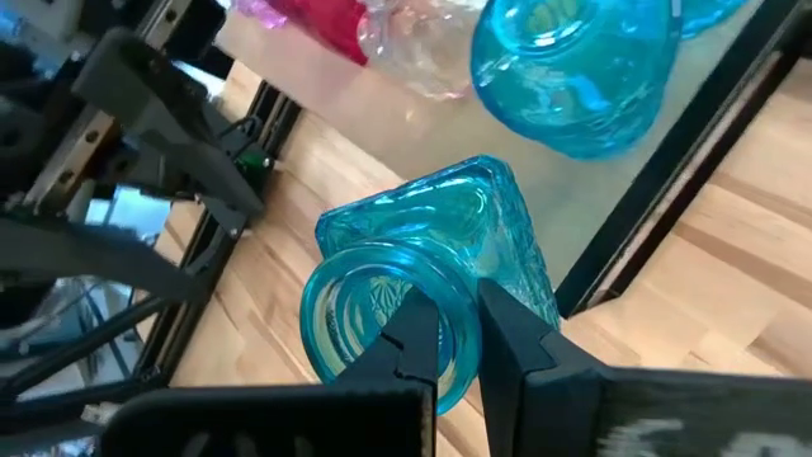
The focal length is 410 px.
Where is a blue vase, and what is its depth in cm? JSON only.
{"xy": [438, 234], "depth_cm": 11.5}
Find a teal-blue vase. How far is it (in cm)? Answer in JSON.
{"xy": [703, 18], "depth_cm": 15.6}
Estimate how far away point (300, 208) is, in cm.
52.7
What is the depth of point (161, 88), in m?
0.164
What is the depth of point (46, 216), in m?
0.168
